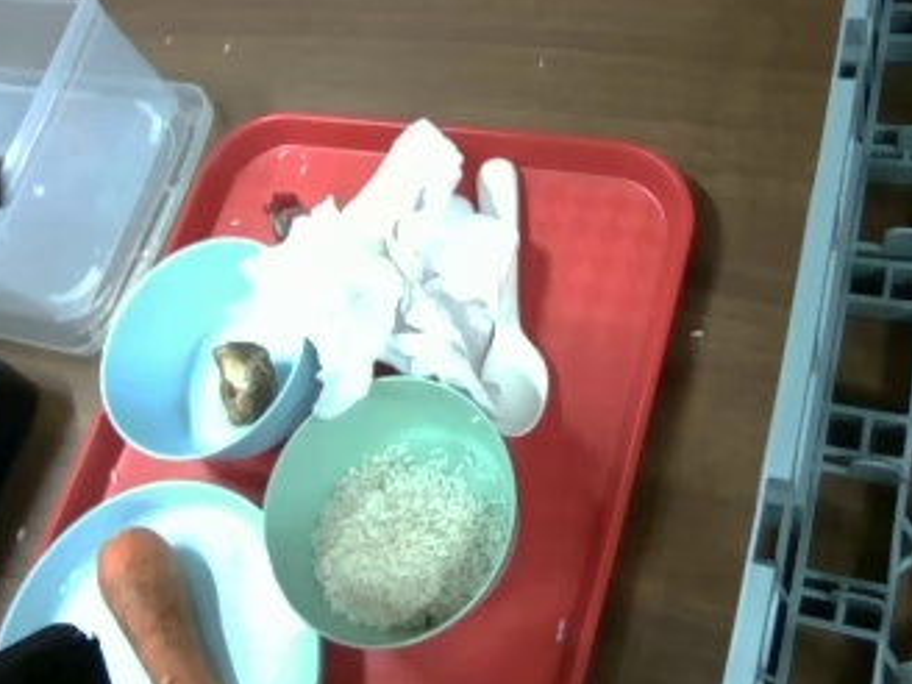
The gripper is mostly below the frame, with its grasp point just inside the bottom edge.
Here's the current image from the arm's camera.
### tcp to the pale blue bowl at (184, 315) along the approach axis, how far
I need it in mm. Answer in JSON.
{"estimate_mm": 371}

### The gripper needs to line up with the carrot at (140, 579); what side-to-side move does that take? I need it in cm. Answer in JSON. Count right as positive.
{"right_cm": -18.3}

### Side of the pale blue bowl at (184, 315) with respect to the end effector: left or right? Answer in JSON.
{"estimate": "left"}

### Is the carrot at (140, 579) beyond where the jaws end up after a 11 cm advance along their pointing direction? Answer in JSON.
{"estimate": true}

